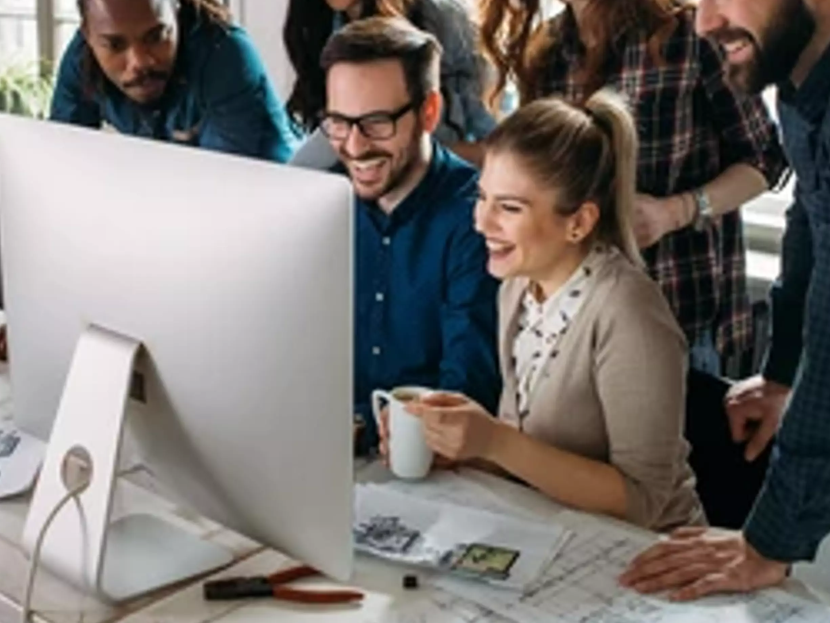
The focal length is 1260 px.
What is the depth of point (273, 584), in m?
1.163
